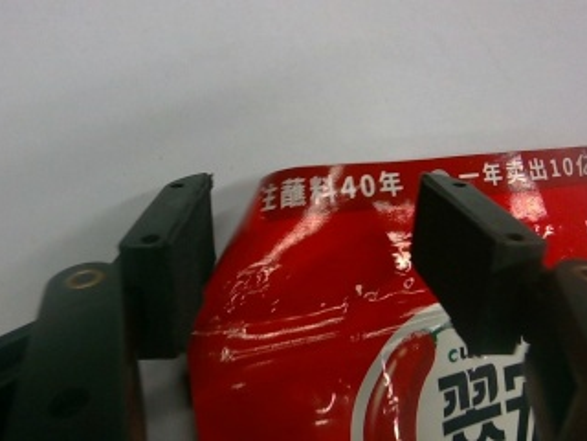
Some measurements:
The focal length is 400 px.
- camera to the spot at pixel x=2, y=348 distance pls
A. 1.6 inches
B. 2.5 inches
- B
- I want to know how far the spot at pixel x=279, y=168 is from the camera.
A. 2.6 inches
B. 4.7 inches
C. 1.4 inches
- B
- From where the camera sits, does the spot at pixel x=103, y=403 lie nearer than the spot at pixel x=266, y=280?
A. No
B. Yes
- B
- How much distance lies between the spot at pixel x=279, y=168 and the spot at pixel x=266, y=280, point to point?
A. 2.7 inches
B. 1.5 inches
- B
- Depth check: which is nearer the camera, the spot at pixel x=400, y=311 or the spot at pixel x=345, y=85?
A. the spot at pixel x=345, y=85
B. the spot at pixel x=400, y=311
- B
